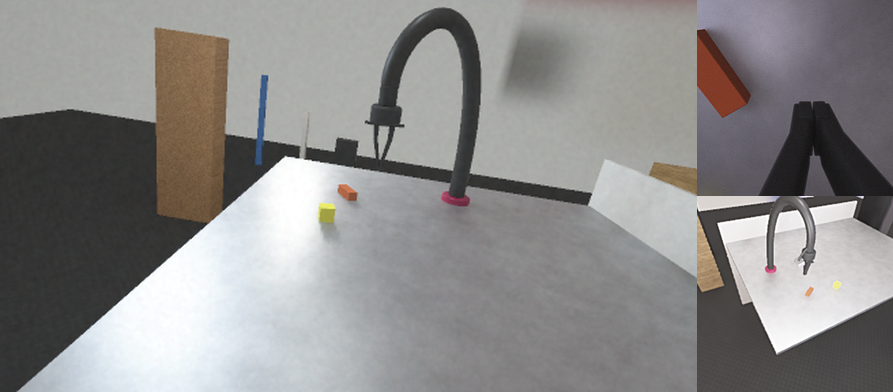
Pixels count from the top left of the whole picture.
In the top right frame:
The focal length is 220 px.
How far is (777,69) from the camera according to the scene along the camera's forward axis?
0.215m

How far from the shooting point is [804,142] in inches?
3.37

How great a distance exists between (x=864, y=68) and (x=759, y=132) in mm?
129

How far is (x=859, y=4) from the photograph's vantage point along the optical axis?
198mm

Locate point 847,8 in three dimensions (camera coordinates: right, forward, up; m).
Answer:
(0.048, 0.199, 0.081)

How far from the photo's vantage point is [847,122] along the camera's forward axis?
23.9 cm

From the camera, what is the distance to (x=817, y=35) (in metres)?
0.206

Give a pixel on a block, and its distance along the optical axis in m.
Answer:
(710, 72), 0.188 m

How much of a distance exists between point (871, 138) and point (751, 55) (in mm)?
160

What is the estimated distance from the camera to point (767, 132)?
0.783ft

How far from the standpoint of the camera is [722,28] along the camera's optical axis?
20.0 centimetres

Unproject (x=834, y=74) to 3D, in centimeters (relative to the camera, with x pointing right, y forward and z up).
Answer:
(4.0, 22.0, 2.3)

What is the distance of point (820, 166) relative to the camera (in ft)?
0.846
